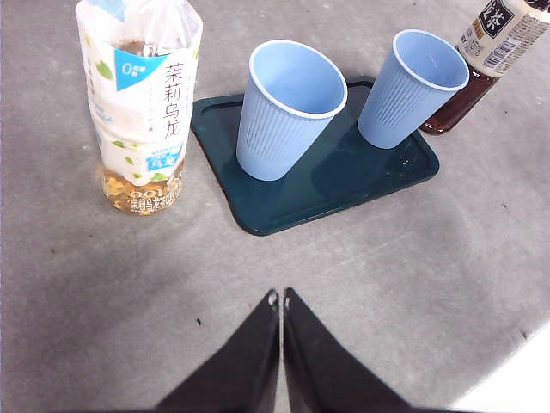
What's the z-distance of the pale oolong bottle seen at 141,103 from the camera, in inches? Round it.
9 in
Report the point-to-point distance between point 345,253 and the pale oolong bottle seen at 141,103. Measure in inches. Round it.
9 in
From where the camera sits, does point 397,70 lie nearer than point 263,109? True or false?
false
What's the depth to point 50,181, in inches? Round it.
13 in
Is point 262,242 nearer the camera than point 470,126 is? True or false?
true
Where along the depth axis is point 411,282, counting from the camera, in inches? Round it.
15 in
